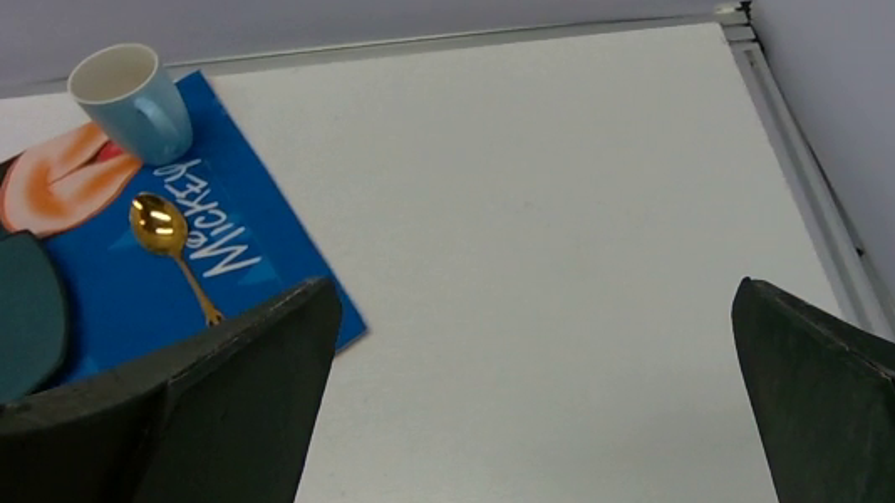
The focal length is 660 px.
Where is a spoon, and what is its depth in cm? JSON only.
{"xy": [158, 225], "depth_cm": 59.6}
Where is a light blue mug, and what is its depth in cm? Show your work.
Position in the image: (121, 84)
Endpoints: (105, 131), (168, 76)
Span in pixels = sqrt((168 - 105)^2 + (131 - 76)^2) = 84 px
Physical span ≈ 7.9 cm
Depth = focal length * physical span / span in pixels = 660 * 7.9 / 84 = 62.1 cm
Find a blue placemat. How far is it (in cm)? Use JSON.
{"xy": [69, 193], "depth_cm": 64.9}
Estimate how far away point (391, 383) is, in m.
0.514
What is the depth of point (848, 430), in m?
0.092
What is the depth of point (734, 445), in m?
0.473
